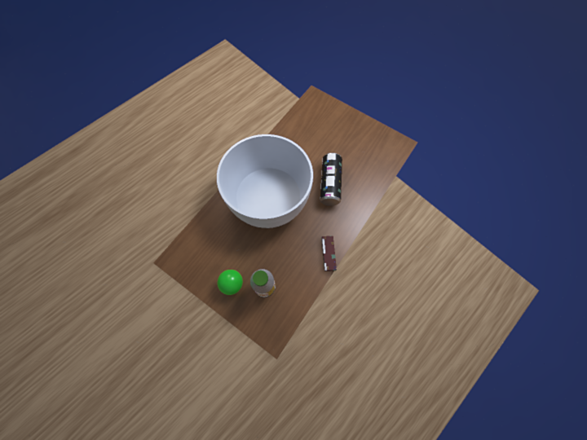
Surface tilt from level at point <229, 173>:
81°
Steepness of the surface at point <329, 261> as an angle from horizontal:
0°
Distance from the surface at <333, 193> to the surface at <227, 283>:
0.329 metres
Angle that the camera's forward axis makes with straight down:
21°
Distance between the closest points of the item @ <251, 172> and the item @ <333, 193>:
0.035 metres
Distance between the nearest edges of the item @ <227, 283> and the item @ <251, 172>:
0.112 metres
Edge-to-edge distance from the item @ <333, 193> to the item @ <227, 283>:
0.269 metres
